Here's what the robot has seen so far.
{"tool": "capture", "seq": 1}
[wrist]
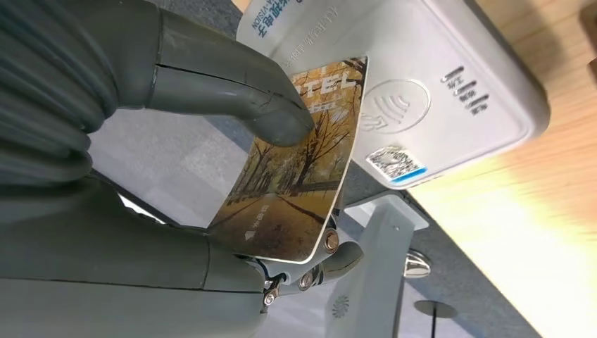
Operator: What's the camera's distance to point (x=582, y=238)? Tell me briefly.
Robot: Close to 18 cm.
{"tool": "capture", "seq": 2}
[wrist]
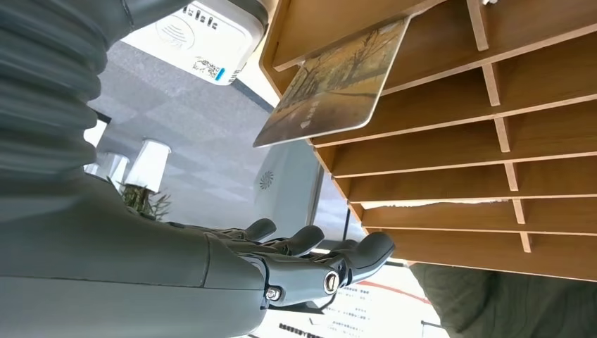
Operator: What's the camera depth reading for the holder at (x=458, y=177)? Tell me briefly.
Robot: 18 cm, roughly.
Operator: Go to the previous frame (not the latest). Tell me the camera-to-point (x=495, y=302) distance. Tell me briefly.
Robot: About 178 cm from the camera.
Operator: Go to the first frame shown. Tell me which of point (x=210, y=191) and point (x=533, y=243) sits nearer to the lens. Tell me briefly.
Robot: Point (x=533, y=243) is nearer the lens.
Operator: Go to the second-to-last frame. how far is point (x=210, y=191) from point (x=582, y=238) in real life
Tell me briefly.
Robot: Estimated: 190 cm.
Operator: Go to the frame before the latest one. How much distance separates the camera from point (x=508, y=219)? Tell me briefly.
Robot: Approximately 19 cm.
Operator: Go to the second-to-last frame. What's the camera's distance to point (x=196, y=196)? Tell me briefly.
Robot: It's roughly 205 cm from the lens.
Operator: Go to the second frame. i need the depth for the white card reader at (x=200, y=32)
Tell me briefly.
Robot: Approximately 21 cm.
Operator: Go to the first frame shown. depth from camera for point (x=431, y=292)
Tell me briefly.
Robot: It's 196 cm away.
